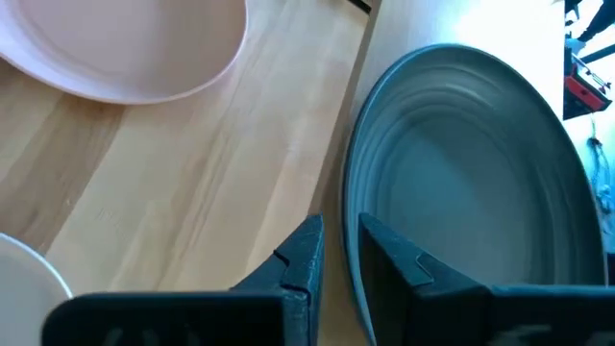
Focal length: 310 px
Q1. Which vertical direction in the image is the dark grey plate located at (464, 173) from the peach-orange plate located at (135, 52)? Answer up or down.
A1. Down

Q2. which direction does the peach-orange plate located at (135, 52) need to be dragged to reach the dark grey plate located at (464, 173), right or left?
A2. Right

